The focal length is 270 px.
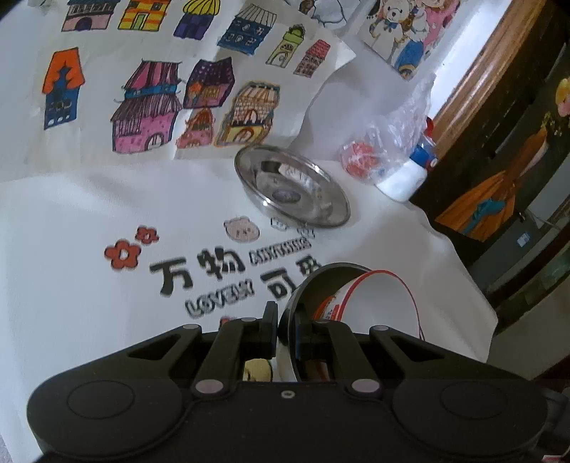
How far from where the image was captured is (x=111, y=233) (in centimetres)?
19.3

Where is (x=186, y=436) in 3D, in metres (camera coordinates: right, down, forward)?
(-0.020, 0.039, 0.041)

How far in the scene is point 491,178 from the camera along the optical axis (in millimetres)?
754

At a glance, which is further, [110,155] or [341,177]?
[341,177]

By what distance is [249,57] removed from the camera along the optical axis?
0.816 ft

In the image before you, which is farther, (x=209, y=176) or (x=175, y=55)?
(x=209, y=176)

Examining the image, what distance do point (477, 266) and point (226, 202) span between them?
1696mm

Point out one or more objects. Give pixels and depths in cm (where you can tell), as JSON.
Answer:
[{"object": "shallow steel plate", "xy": [292, 185], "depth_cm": 36.5}, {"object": "steel bowl", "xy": [320, 272]}, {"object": "blue cap", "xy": [421, 155], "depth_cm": 47.1}]

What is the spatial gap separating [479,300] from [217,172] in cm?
55.7

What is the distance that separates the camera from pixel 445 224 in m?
0.921

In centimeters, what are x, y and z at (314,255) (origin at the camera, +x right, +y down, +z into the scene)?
(3.0, 1.2, 30.0)

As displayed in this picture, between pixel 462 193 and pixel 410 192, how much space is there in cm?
44.3

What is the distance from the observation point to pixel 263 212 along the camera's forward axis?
30.6cm

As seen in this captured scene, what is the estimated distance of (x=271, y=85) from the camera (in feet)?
0.992

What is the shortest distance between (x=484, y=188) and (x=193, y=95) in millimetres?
1017

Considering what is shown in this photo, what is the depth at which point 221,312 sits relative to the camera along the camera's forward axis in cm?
20.1

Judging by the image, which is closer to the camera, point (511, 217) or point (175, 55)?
point (175, 55)

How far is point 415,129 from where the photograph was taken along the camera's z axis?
16.63 inches
